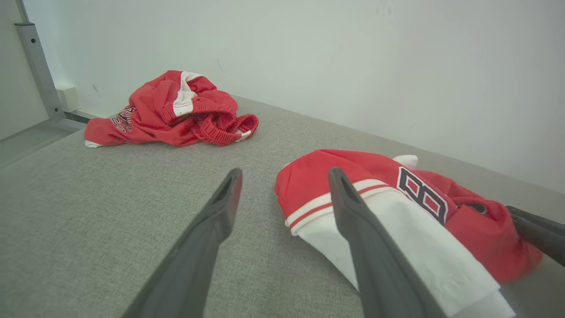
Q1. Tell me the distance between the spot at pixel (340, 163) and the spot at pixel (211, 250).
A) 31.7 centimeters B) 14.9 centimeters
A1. B)

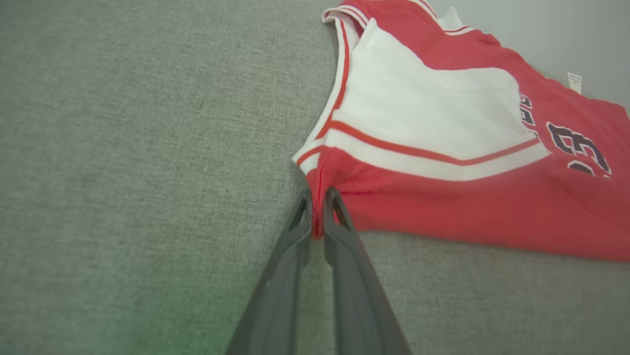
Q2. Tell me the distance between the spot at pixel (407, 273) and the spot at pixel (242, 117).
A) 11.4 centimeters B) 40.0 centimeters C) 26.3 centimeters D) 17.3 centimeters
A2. A)

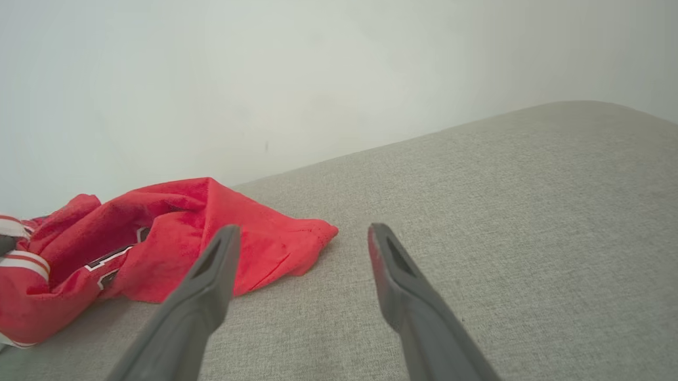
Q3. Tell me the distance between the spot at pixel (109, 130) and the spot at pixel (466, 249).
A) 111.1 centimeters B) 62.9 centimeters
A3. B)

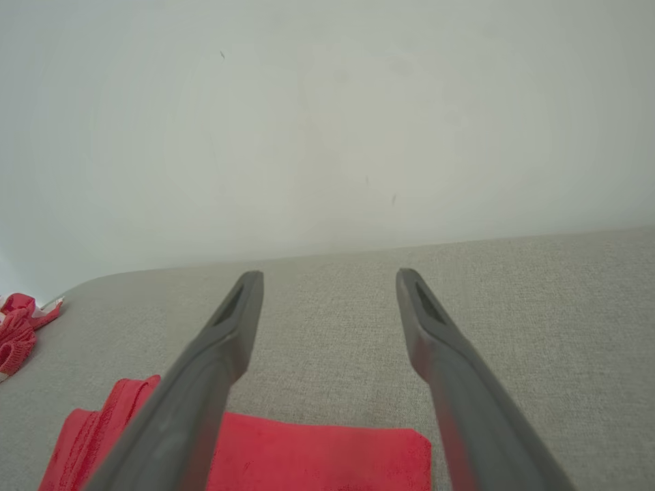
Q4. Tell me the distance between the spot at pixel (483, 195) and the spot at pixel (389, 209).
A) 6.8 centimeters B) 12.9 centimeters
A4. B)

